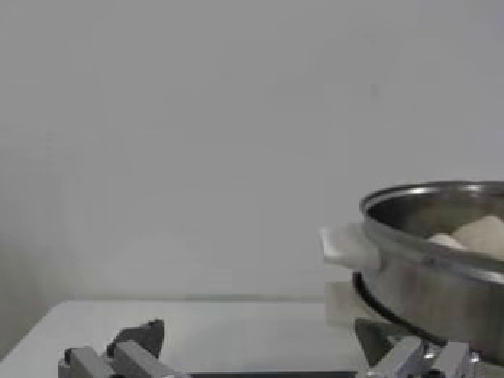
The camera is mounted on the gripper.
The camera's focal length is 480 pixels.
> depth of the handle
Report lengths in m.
0.39 meters
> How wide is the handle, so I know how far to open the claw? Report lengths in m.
0.04 meters
